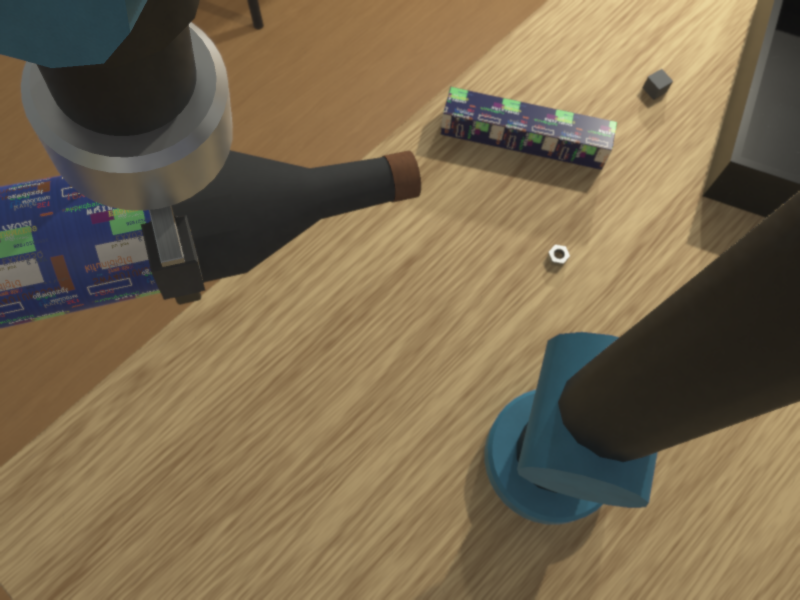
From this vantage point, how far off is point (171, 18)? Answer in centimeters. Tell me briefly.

Measured from the camera, point (171, 18) is 23.6 cm away.

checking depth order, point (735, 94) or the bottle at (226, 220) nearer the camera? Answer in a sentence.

Between point (735, 94) and the bottle at (226, 220), the lens is nearest to the bottle at (226, 220).

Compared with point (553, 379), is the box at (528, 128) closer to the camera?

no

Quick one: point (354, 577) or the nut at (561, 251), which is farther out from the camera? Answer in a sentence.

Depth comparison of the nut at (561, 251) and point (354, 577): the farther is the nut at (561, 251).

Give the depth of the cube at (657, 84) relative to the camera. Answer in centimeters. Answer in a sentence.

As far as I can tell, the cube at (657, 84) is 85.9 cm from the camera.

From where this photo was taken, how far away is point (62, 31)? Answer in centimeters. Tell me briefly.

Point (62, 31) sits 18.9 cm from the camera.

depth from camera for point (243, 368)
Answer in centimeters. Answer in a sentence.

Seen from the camera, point (243, 368) lies at a depth of 75.6 cm.

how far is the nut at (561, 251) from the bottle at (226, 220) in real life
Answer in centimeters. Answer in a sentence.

From the bottle at (226, 220) to the nut at (561, 251) it is 47.5 cm.

